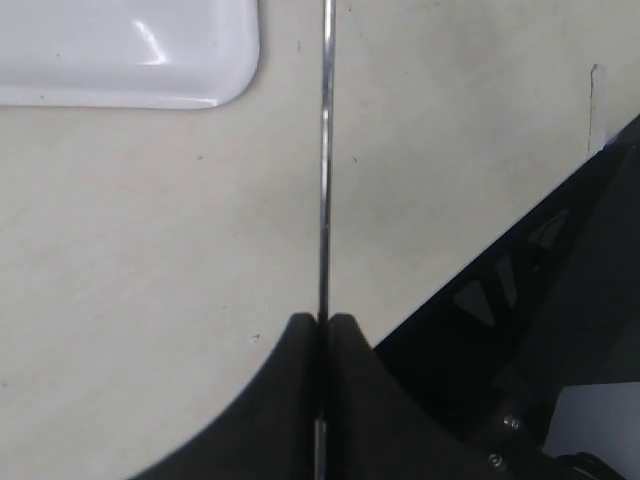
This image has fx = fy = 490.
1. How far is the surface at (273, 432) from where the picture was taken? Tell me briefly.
From the lens, the surface at (273, 432) is about 69 millimetres away.
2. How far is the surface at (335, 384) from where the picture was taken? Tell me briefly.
From the lens, the surface at (335, 384) is about 87 millimetres away.
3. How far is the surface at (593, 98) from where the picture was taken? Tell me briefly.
From the lens, the surface at (593, 98) is about 385 millimetres away.
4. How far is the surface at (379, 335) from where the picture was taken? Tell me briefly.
From the lens, the surface at (379, 335) is about 279 millimetres away.
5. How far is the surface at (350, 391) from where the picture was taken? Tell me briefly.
From the lens, the surface at (350, 391) is about 82 millimetres away.
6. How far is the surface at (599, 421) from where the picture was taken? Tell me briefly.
From the lens, the surface at (599, 421) is about 313 millimetres away.
